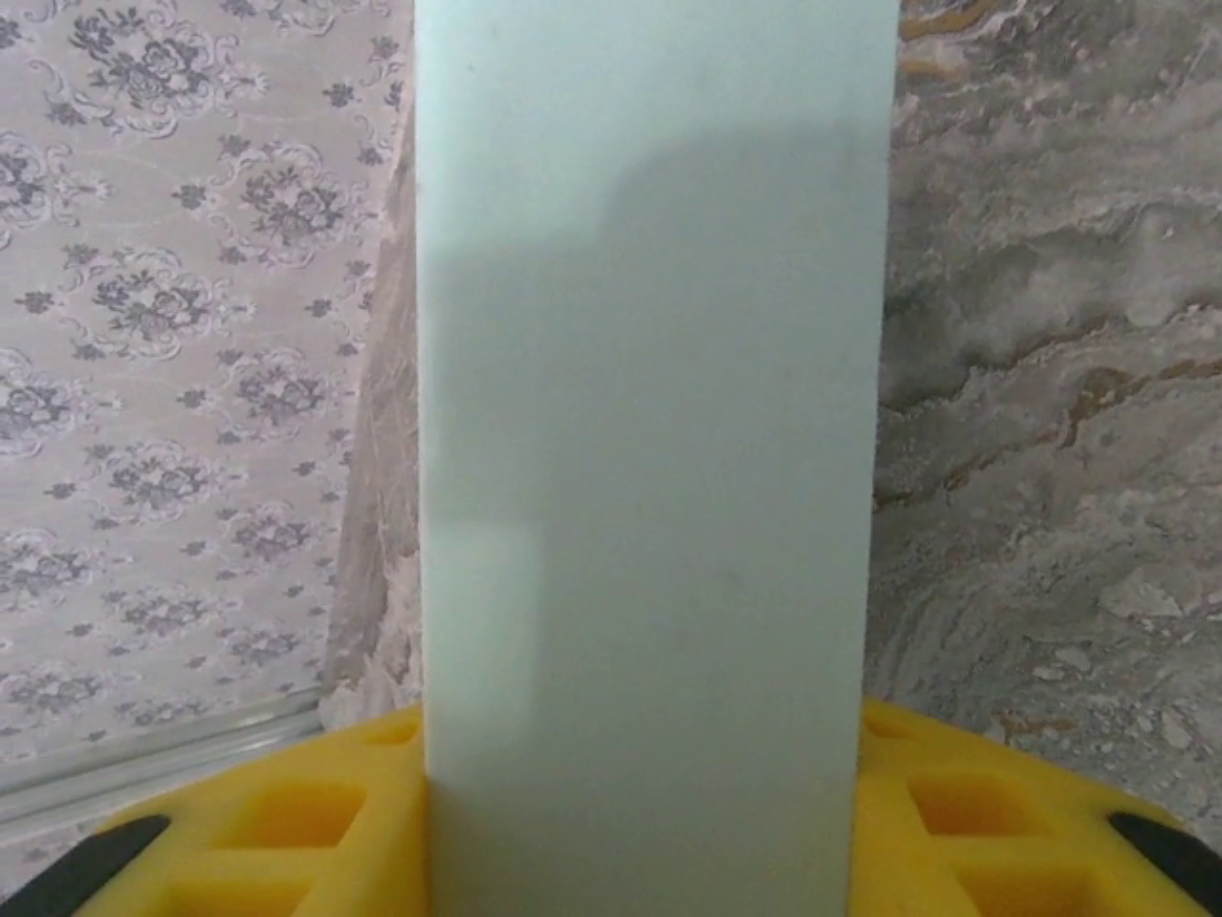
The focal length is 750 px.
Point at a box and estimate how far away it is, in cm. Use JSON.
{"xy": [650, 440], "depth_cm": 6.5}
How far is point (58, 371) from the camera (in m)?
0.373
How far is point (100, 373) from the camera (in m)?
0.384
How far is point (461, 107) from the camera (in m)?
0.063
